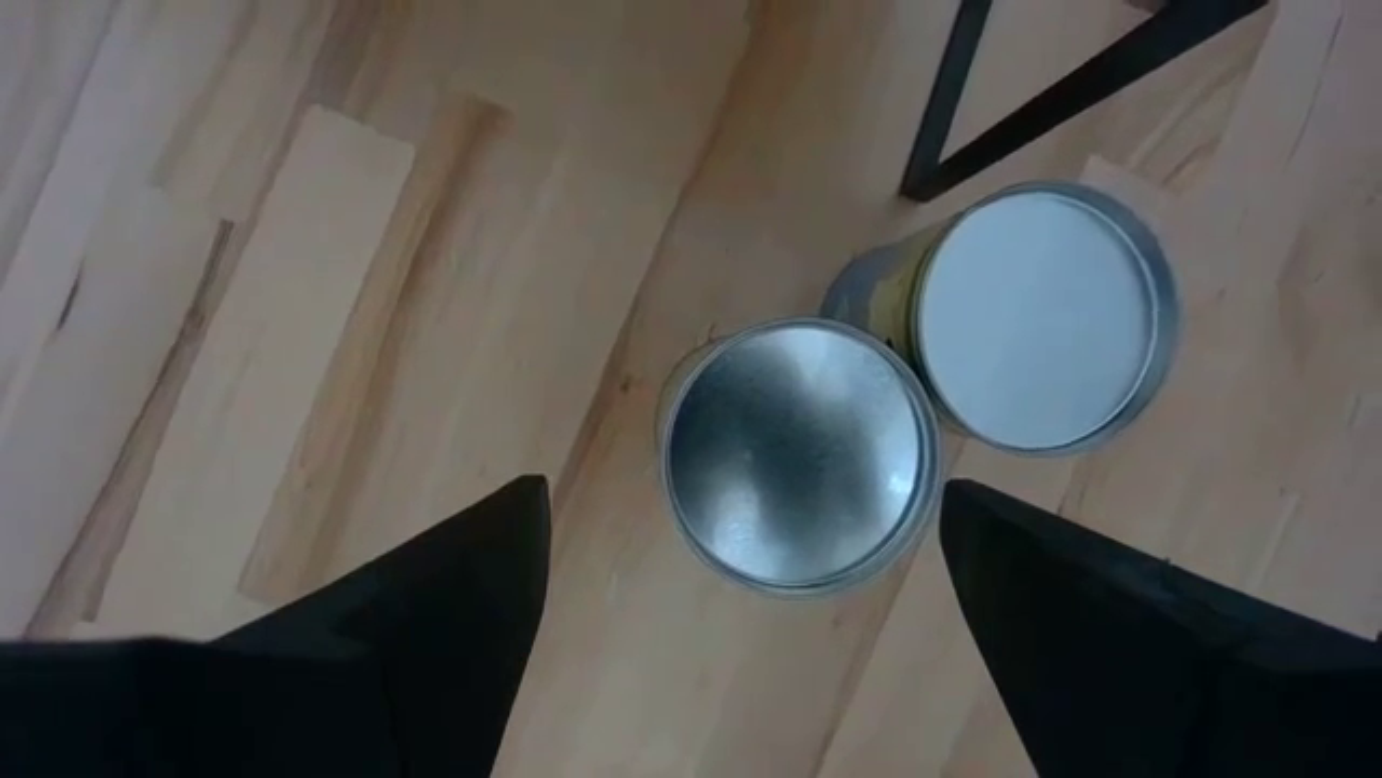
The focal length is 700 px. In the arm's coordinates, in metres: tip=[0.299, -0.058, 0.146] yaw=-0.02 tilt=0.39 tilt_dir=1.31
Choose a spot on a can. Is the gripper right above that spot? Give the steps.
Can: pixel (1020, 301)
Spot straight below the gripper: (714, 482)
Error right in the image ≈ 0.077 m
Error up in the image ≈ 0.044 m
Image right, in the arm's axes = (cos(yaw), sin(yaw)) = (cos(-0.02), sin(-0.02)) = (1.000, -0.020)
Image up, in the arm's axes = (-sin(yaw), cos(yaw)) = (0.020, 1.000)
Move = error right × image right + error up × image up = 0.077 × (1.000, -0.020) + 0.044 × (0.020, 1.000) = (0.078, 0.042) m
Target = tip + move = (0.299, -0.058) + (0.078, 0.042) = (0.377, -0.016) m
Distance to move = √(0.078² + 0.042²) = 0.089 m
Lined up (within 0.02 m)? 0.089 ≥ 0.02, so no
